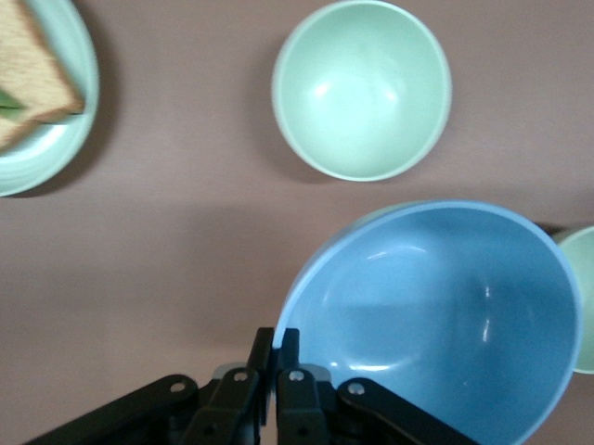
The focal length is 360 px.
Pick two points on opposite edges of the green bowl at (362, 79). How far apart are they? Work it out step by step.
True size ~ 14.0 cm
Edges: (272, 90), (451, 90)
Size in the image = 451 - 272 = 179 px
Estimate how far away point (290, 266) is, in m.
0.346
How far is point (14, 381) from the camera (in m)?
0.347
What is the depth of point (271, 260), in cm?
34.4
